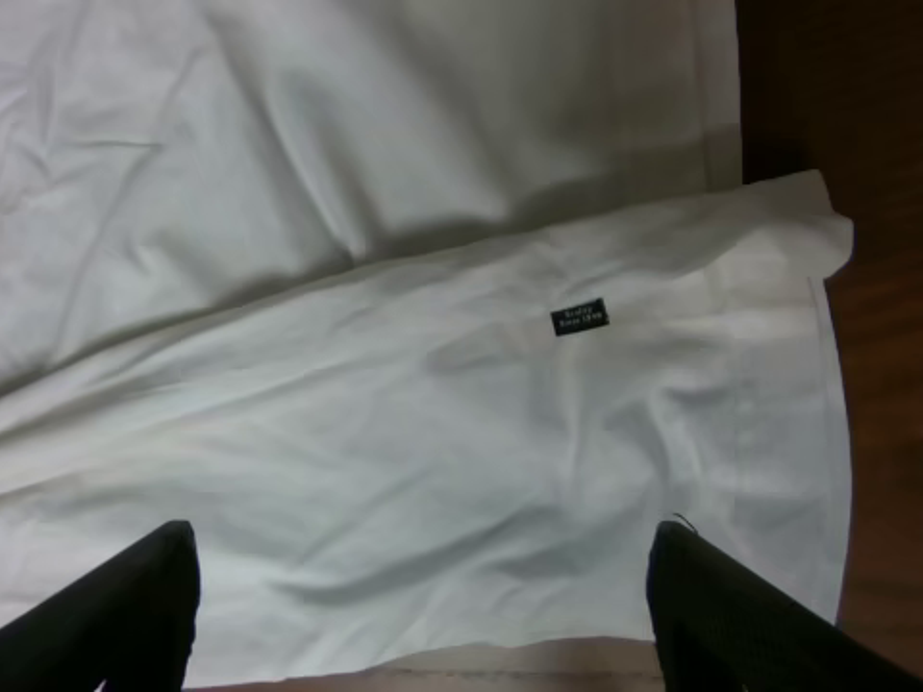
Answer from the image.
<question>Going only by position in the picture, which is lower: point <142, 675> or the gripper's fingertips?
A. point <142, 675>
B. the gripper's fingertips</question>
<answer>A</answer>
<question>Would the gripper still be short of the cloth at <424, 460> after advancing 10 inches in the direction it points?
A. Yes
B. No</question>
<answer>B</answer>
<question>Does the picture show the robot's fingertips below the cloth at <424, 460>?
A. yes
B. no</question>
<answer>A</answer>
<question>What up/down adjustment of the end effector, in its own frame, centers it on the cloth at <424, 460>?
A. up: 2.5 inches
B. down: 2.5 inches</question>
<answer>B</answer>
